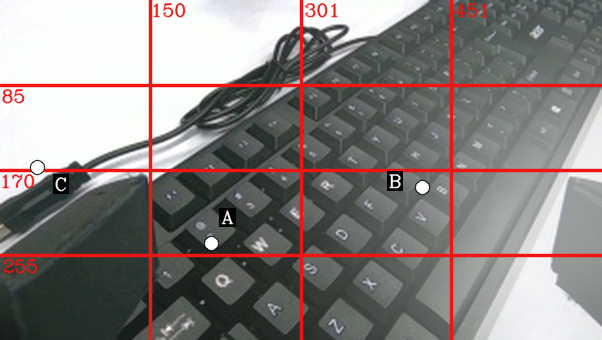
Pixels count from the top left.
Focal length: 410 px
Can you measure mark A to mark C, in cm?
10.2 cm
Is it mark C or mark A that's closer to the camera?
Mark A
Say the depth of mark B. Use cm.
17.8 cm
